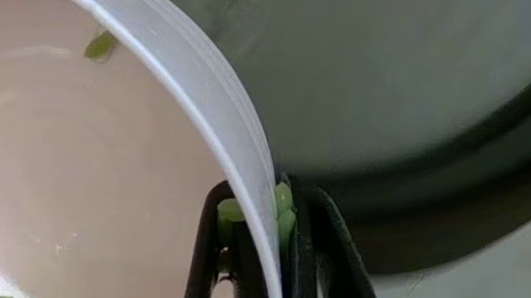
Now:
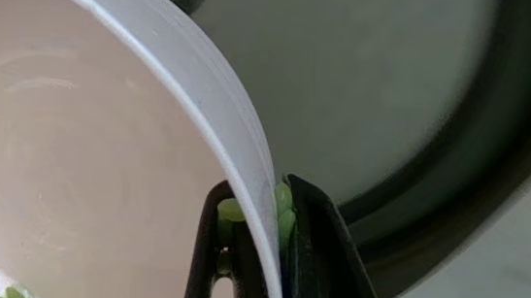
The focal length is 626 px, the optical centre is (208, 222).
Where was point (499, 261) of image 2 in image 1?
[520, 254]
